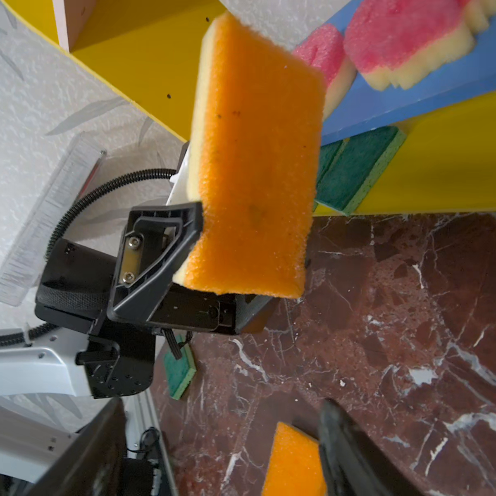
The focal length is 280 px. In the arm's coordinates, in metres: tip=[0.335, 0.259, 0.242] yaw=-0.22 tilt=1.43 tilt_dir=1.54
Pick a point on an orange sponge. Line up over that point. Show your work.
Orange sponge: pixel (259, 94)
Where the gripper would land: below the picture
Gap right in the picture ≈ 0.066 m
Gap up in the picture ≈ 0.104 m
Picture right, in the arm's axes = (cos(yaw), sin(yaw)) = (cos(-0.22), sin(-0.22)) = (0.976, -0.218)
Picture up, in the arm's axes = (-sin(yaw), cos(yaw)) = (0.218, 0.976)
Move = gap right * picture right + gap up * picture up = 0.066 * (0.976, -0.218) + 0.104 * (0.218, 0.976) = (0.087, 0.087) m
Goal = tip + move = (0.335, 0.259) + (0.087, 0.087) = (0.422, 0.346) m
Length of the move = sqrt(0.087^2 + 0.087^2) = 0.123 m
Lined up before the move (within 0.02 m)? 0.123 >= 0.02, so no
